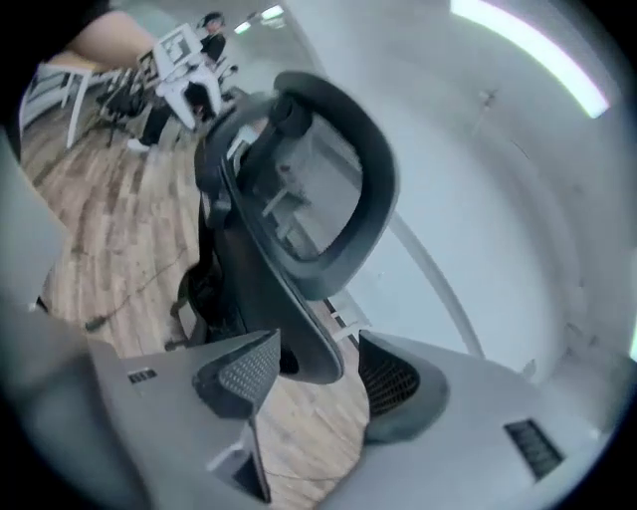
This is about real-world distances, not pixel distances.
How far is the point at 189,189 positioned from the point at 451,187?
2.917 meters

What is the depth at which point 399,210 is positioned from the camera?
1502 millimetres

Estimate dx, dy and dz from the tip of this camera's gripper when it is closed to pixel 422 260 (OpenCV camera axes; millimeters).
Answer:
(1177, -11, 1365)

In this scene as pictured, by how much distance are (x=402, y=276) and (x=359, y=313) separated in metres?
0.957

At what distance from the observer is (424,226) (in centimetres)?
139.2

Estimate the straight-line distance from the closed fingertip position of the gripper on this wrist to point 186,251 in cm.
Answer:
136.3

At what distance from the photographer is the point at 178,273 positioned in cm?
84.6

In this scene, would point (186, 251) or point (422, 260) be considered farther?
point (422, 260)

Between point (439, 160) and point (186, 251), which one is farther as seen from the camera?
point (439, 160)

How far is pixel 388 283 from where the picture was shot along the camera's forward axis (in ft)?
5.413

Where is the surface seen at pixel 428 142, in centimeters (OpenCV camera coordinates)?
(131.3, -134.2, 127.9)

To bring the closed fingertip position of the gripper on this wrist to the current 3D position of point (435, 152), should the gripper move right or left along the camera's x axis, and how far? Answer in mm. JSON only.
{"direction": "right", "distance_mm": 1370}

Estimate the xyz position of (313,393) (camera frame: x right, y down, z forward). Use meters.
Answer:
(-0.034, 1.147, 0.999)

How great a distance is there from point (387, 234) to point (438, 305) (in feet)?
3.312

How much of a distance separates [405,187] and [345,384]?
225.4 centimetres

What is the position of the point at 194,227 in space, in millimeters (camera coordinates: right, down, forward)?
(-1141, -271, 1164)

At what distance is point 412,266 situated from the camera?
1524 millimetres

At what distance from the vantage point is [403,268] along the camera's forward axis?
1570mm

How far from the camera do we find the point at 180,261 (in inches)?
35.54

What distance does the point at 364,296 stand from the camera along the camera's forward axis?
5.838ft

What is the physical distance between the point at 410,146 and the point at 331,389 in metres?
2.752

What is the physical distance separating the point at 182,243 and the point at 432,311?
2.559 meters

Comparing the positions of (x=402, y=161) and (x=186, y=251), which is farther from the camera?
(x=402, y=161)

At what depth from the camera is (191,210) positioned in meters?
1.228
